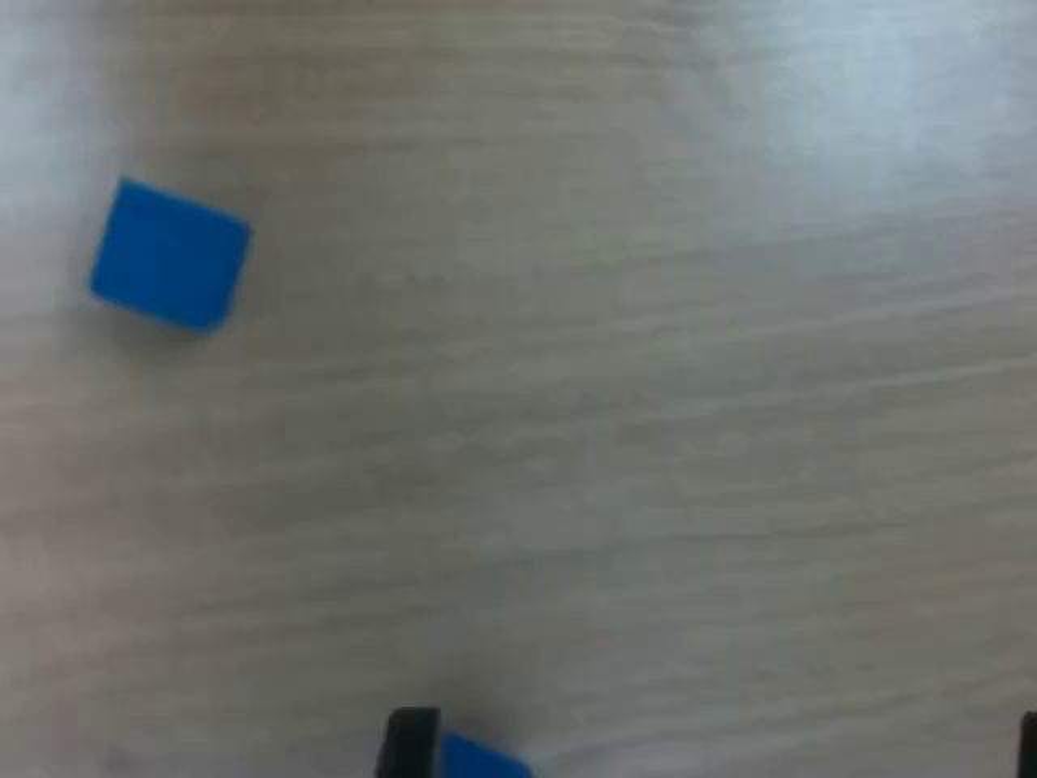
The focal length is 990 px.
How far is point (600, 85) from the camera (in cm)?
24.6
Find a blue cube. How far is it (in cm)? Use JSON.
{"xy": [170, 258], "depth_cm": 21.2}
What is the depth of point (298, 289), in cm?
24.1
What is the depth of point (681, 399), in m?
0.258
